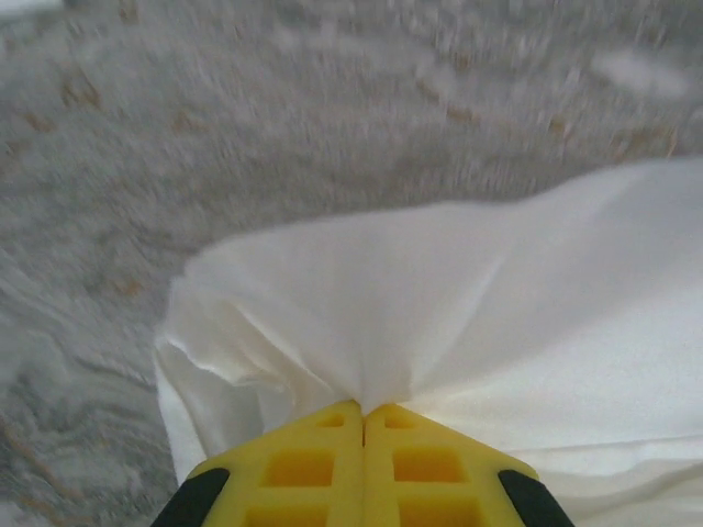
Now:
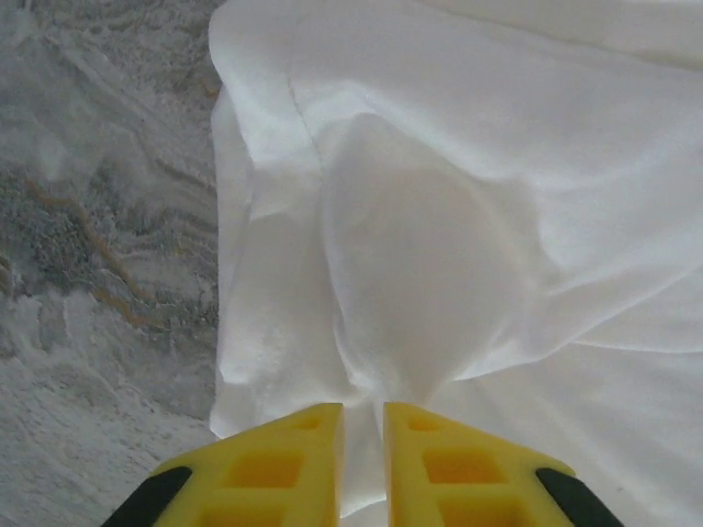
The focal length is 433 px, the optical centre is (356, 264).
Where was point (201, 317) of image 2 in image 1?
[132, 507]
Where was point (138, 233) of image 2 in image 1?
[62, 431]
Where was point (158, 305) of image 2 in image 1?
[86, 502]
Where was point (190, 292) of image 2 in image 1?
[118, 482]
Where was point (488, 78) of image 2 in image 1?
[362, 246]
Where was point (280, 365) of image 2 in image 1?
out of view
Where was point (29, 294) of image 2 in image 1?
out of view
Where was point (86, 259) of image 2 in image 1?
[8, 467]
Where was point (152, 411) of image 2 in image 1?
out of view
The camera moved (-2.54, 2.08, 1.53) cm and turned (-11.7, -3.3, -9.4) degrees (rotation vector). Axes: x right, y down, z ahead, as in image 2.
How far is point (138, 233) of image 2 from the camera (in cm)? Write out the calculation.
Match in image 1: (62, 431)
Lens distortion: small
Without the rotation = (62, 431) rotated by (11.7, 3.3, 9.4) degrees = (94, 289)
Disparity in y = 289 − 233 = 56 px
Pixels from centre = 289 − 264 = 25 px
Depth = (focal length × move down − pixels from centre × move ahead) / disparity = (433 × 2.08 − 25 × 1.53) / 56 = (900.64 − 38.25) / 56 = 862.39 / 56 = 15.4 cm
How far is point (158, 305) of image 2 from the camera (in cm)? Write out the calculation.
Match in image 1: (86, 502)
Lens distortion: small
Without the rotation = (86, 502) rotated by (11.7, 3.3, 9.4) degrees = (113, 353)
Disparity in y = 353 − 305 = 48 px
Pixels from centre = 353 − 264 = 89 px
Depth = (focal length × move down − pixels from centre × move ahead) / disparity = (433 × 2.08 − 89 × 1.53) / 48 = (900.64 − 136.17) / 48 = 764.47 / 48 = 15.9 cm
